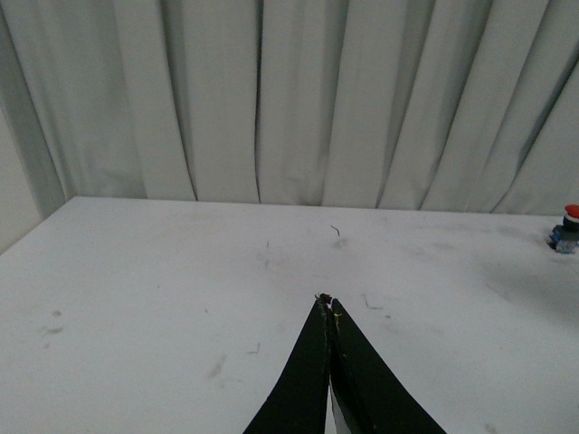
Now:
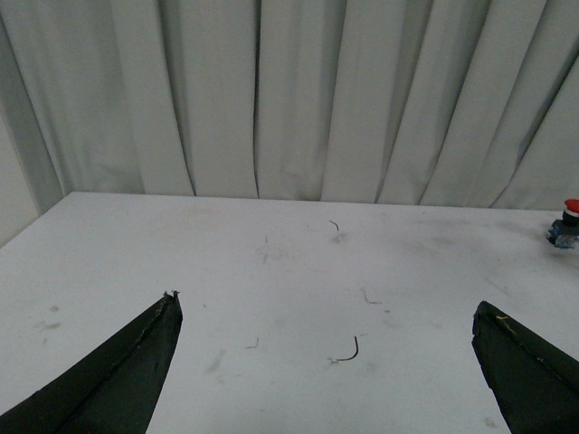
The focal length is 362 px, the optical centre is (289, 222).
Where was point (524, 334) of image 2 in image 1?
on the gripper
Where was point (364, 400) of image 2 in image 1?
hidden
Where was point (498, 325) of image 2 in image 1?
on the gripper
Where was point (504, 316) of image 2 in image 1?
on the gripper
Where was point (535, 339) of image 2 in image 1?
on the gripper
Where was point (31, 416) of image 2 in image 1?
on the gripper
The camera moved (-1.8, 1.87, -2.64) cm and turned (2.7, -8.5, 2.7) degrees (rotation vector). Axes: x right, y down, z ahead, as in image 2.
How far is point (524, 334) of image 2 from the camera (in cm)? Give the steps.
Match in image 1: it moves with the camera, so can't triangulate
Depth by eye ≈ 8.4 cm
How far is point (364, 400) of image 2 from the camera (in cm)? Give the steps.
Match in image 1: hidden, so can't triangulate
Depth by eye ≈ 35.2 cm
